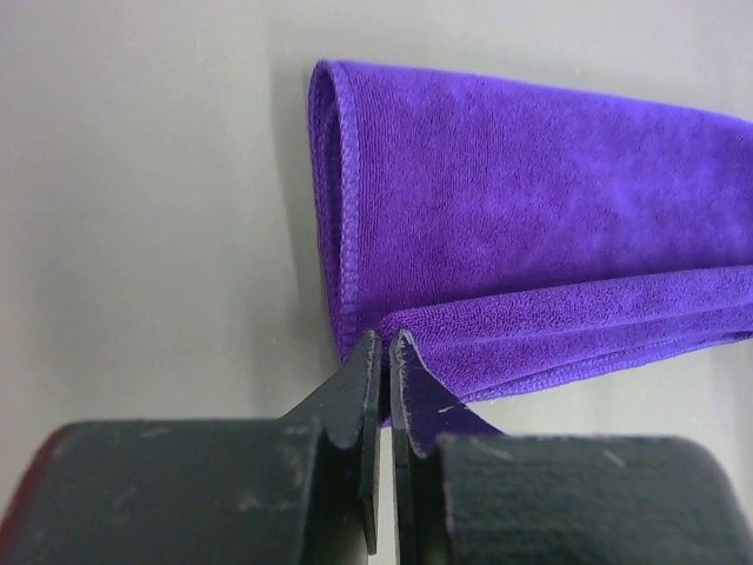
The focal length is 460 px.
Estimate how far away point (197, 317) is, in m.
0.15
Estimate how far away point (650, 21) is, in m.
0.27
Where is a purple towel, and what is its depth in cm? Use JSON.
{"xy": [555, 236], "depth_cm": 20.4}
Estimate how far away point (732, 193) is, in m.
0.27
